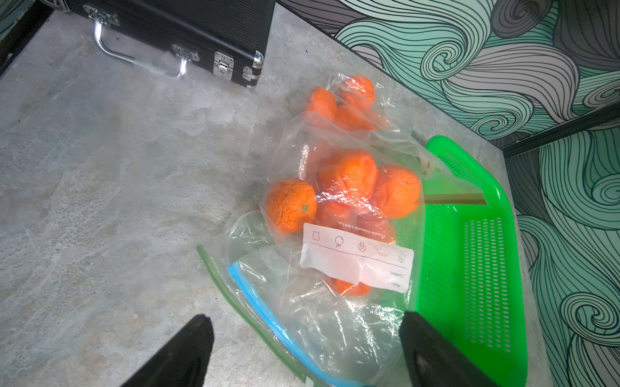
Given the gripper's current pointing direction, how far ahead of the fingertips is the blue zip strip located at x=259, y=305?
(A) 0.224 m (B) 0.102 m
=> B
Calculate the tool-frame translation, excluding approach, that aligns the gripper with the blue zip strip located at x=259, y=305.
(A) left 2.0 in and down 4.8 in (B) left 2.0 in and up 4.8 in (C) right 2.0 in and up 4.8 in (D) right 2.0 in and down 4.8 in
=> A
